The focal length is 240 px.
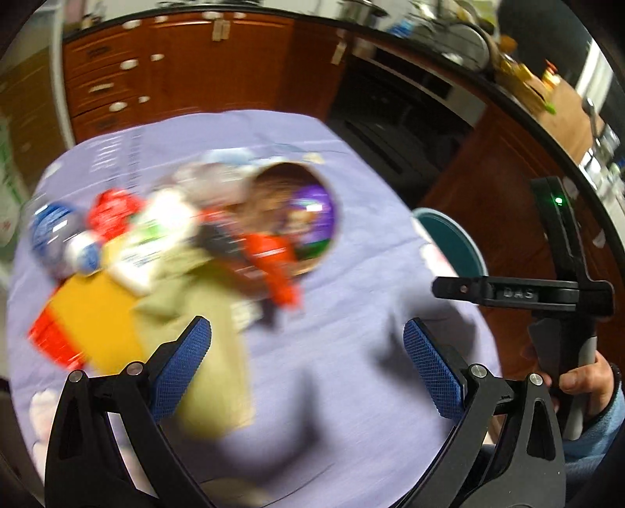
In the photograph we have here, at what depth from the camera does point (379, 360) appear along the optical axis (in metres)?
0.21

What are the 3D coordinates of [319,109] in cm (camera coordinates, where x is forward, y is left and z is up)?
(101.4, -6.7, 70.0)

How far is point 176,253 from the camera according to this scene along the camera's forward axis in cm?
15.8

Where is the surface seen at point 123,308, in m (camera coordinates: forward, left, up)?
(0.135, 0.133, -0.040)

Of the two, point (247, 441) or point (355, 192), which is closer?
point (247, 441)

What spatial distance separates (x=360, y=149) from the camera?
89.7 centimetres

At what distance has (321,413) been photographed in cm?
17.0

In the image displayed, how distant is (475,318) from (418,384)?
0.15m

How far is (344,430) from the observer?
16.4 centimetres

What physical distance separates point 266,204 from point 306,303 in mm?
101

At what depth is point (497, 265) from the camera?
21.10 inches

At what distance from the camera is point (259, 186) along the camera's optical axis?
0.22 meters

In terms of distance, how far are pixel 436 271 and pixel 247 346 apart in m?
0.26

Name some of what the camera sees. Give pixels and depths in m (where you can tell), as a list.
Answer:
- olive-coloured paper [218,378]: 0.147 m
- yellow sheet [90,313]
- white bottle [156,238]: 0.161 m
- round container [301,215]: 0.213 m
- orange packet [274,262]: 0.178 m
- red crumpled wrapper [111,211]

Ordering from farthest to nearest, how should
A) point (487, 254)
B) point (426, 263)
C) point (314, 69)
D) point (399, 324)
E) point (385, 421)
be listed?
point (314, 69)
point (487, 254)
point (426, 263)
point (399, 324)
point (385, 421)

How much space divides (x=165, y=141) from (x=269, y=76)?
46.30 inches

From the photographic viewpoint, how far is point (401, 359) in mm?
214

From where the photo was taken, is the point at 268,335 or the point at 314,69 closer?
the point at 268,335
